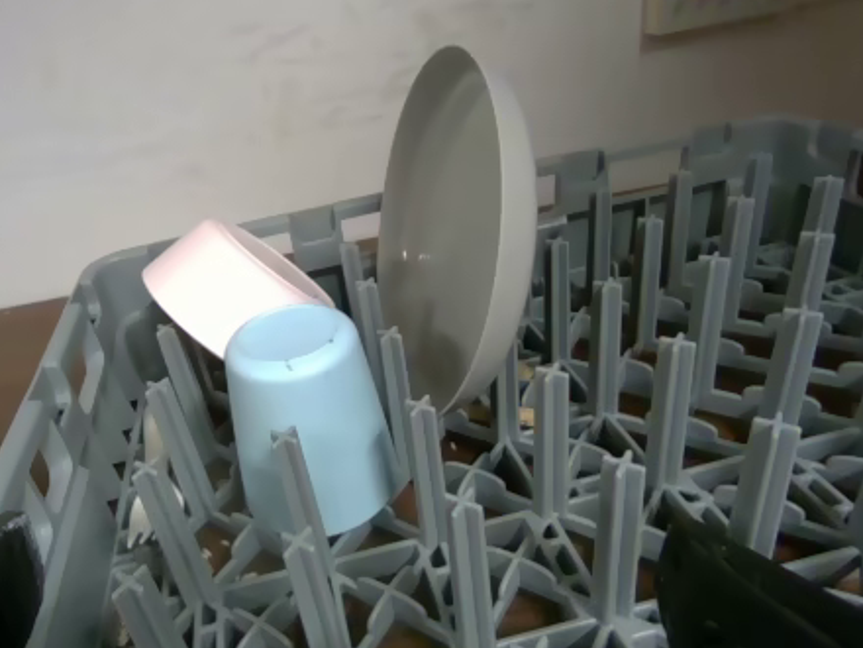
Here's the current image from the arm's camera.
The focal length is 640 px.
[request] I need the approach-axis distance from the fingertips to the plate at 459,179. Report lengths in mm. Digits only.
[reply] 257
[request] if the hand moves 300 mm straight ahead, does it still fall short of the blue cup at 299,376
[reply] Nope.
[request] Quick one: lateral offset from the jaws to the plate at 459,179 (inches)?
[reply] 2.4 right
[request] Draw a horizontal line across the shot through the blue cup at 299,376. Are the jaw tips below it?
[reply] Yep.
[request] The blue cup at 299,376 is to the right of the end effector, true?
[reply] Nope.
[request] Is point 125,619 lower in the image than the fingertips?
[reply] Yep.
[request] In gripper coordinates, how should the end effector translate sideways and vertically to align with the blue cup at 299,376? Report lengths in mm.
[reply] 17 left, then 55 down
